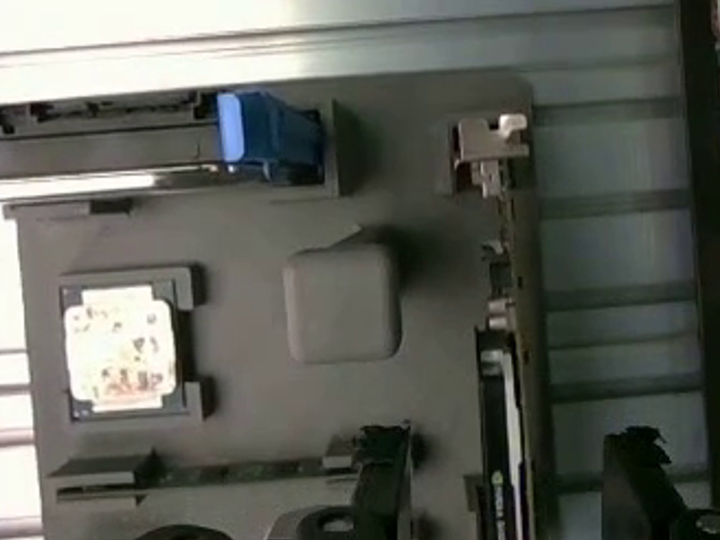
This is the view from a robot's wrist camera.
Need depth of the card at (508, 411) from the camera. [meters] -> 0.290 meters.
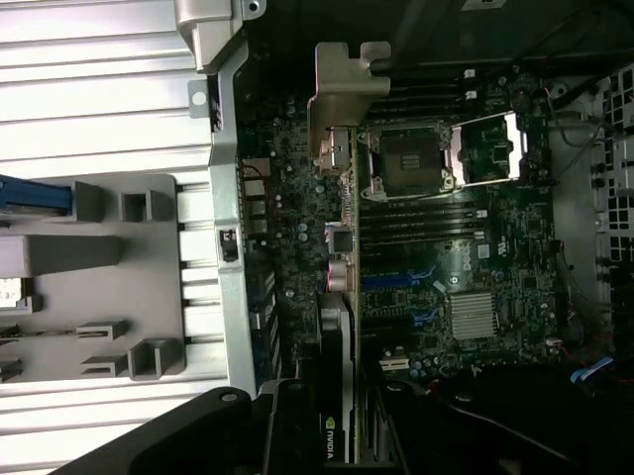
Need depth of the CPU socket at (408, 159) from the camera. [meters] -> 0.385 meters.
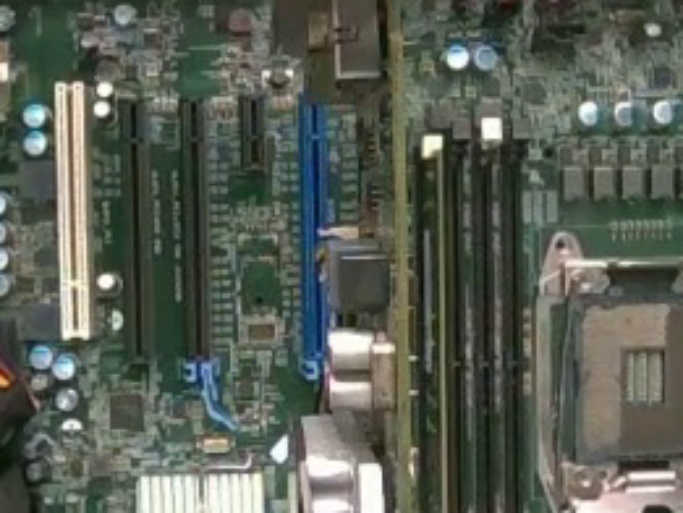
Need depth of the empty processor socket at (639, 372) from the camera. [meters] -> 0.367 meters.
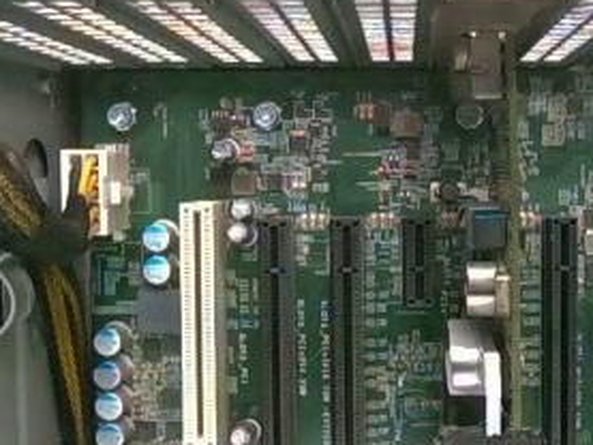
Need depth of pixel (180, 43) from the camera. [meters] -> 0.205 meters.
